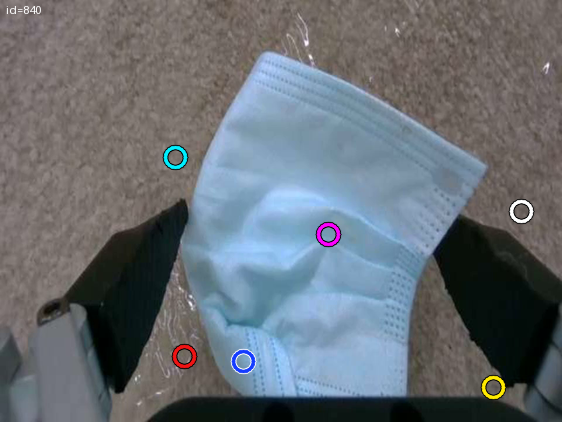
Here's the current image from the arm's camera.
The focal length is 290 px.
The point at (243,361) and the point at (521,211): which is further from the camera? the point at (521,211)
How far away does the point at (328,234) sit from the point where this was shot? 11.6 centimeters
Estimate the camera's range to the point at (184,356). 12.8 centimeters
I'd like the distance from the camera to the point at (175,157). 12.7 centimeters
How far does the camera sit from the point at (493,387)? 14.2 centimeters
